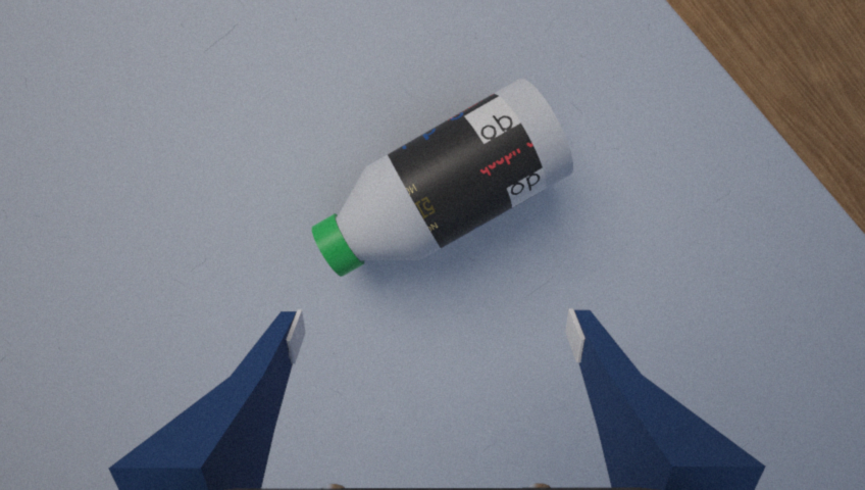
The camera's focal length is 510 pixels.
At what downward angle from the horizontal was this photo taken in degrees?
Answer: 70
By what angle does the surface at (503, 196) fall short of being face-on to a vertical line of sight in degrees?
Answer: 29
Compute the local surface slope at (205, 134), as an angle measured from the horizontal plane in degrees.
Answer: 0
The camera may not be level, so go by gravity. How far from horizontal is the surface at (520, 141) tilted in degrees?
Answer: 15
